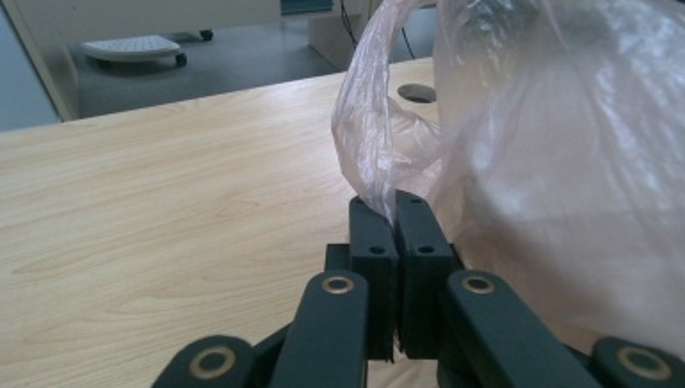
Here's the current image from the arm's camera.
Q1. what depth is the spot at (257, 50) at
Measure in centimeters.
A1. Approx. 199.1 cm.

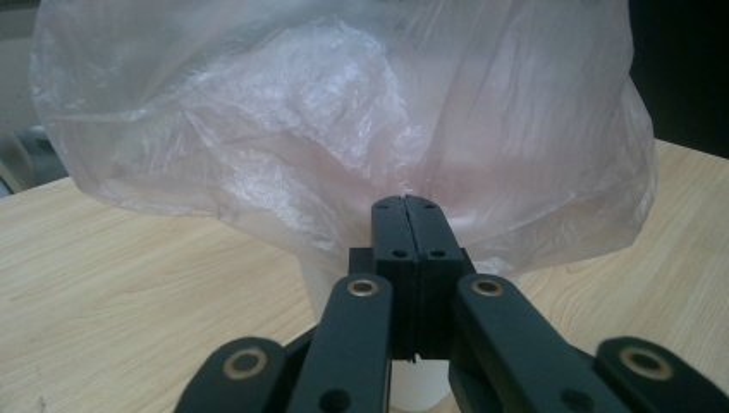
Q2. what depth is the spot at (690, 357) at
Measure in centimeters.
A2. Approx. 24.2 cm.

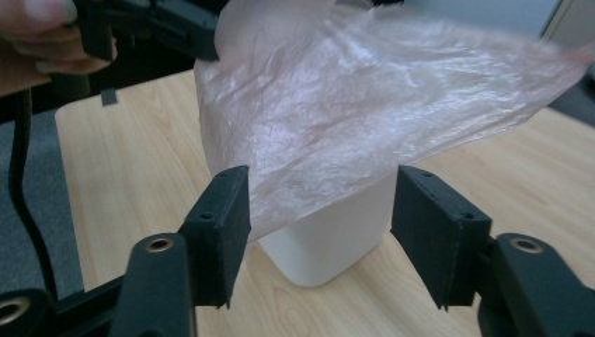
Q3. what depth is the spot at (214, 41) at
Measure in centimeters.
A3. Approx. 18.0 cm.

